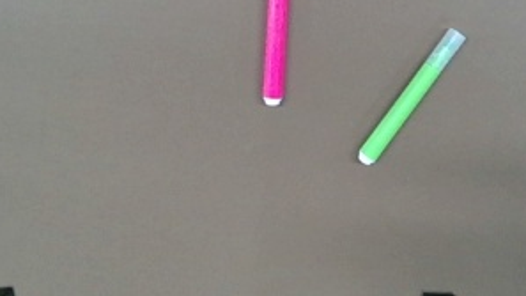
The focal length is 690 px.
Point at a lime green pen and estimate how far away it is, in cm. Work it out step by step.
Pixel: (411, 96)
Edges: (362, 162), (459, 31)
Apparent size = sqrt((459 - 362)**2 + (162 - 31)**2) = 163 px
Actual size ~ 13.4 cm
Depth = focal length * actual size / apparent size = 690 * 13.4 / 163 = 56.7 cm
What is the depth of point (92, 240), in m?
0.59
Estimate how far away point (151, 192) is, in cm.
58.6
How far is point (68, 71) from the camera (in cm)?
57.4
